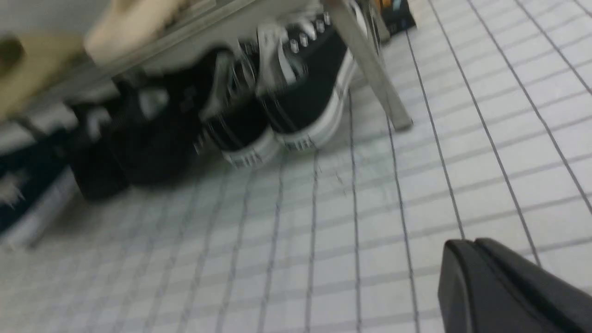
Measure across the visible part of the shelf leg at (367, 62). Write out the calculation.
Real span ≈ 2.2 cm
Endpoints: (359, 68), (379, 56)
Apparent span = √((379 - 359)² + (68 - 56)²) = 23 px
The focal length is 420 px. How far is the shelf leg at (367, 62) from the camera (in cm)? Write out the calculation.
Depth = focal length × real span / apparent span = 420 × 2.2 / 23 = 40.2 cm
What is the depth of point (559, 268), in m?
0.296
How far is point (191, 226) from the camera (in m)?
0.509
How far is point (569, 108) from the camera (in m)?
0.369
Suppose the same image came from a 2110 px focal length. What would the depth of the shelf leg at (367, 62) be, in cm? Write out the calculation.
Depth = focal length × real span / apparent span = 2110 × 2.2 / 23 = 201.8 cm
